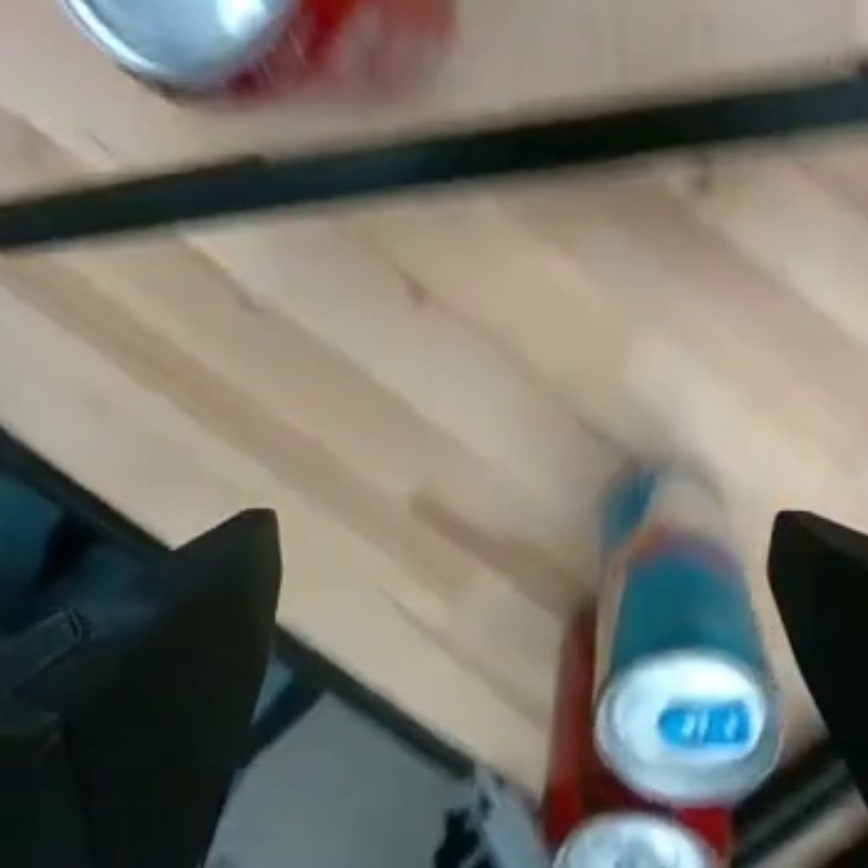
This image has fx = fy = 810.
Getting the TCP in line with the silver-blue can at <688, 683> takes 0.05 m to the right and 0.09 m down.
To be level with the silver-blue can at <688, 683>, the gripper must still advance 0.09 m.
